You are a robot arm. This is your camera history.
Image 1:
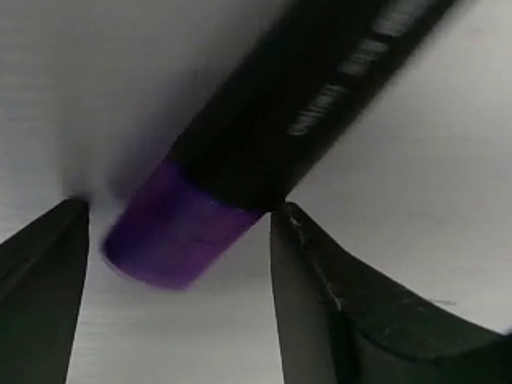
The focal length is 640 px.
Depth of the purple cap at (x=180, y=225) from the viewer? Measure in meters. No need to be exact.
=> The camera is 0.13 meters from the purple cap at (x=180, y=225).
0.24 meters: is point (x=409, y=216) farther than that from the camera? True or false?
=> False
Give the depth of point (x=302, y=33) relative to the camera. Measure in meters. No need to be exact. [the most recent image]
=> It's about 0.11 meters away.
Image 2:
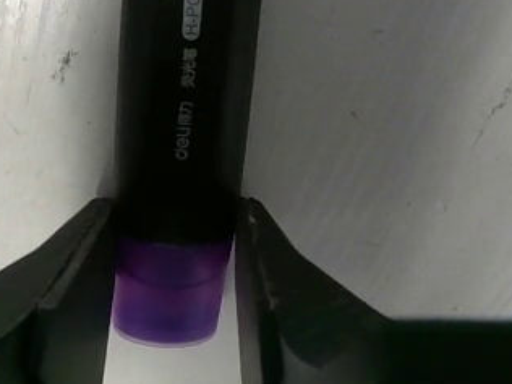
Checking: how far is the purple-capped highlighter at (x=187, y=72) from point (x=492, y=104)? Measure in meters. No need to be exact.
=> Estimated: 0.07 meters.
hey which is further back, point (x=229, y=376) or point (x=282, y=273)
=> It would be point (x=229, y=376).
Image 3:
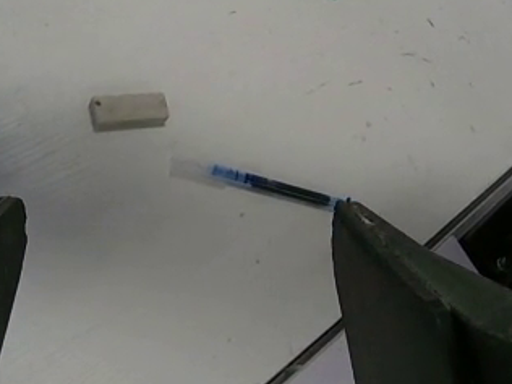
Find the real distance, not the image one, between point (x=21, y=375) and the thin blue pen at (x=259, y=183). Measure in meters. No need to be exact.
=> About 0.21 meters, straight-line.
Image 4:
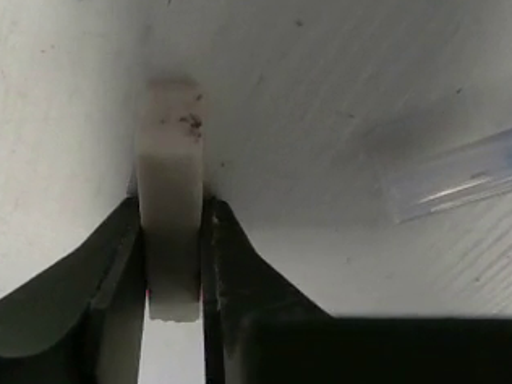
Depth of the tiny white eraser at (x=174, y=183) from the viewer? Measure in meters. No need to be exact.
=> 0.12 meters from the camera.
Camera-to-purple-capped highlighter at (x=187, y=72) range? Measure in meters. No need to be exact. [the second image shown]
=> Estimated at 0.12 meters.
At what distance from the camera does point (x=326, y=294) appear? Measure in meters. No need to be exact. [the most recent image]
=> About 0.18 meters.
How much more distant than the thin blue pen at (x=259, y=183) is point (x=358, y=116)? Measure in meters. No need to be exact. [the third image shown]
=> 0.08 meters more distance.
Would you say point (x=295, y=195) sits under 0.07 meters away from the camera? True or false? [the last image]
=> False
